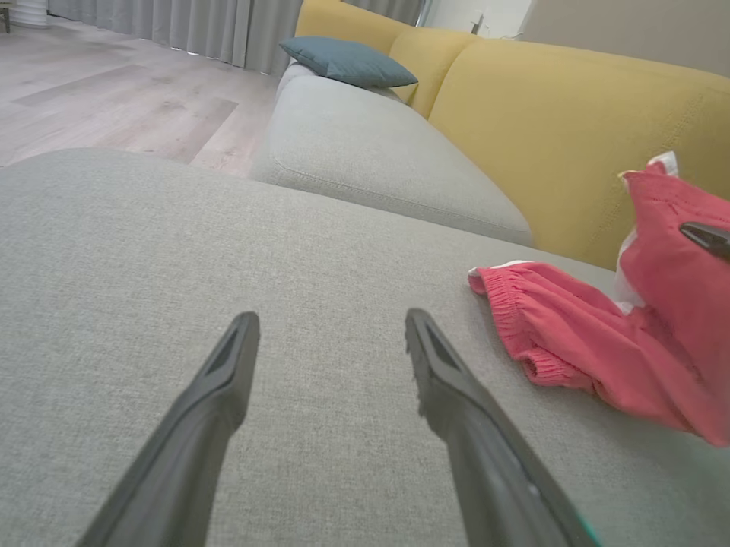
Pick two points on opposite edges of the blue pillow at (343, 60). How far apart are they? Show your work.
True size ~ 64.5 cm
Endpoints: (282, 42), (417, 82)
Size in pixels = sqrt((417 - 282)**2 + (82 - 42)**2) = 141 px
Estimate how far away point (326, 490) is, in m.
0.177
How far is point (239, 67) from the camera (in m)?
3.245
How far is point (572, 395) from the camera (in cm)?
26.6
